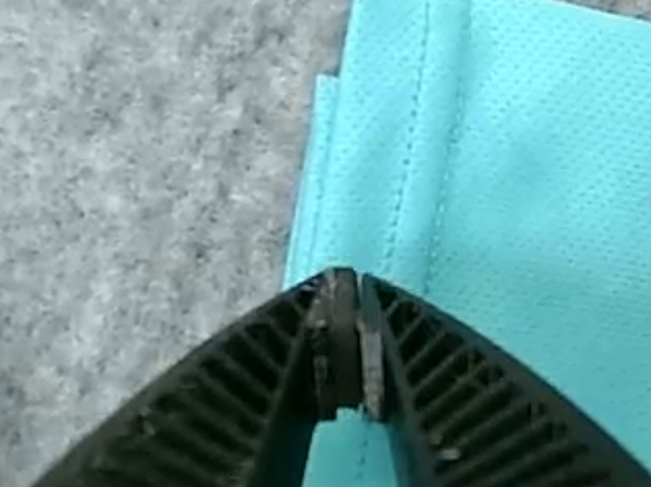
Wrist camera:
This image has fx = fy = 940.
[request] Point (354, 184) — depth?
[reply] I'd say 0.137 m.
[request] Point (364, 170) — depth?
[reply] I'd say 0.137 m.
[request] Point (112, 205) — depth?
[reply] I'd say 0.154 m.
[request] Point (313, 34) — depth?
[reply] I'd say 0.152 m.
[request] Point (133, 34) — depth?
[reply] I'd say 0.154 m.
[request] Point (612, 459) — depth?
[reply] I'd say 0.091 m.
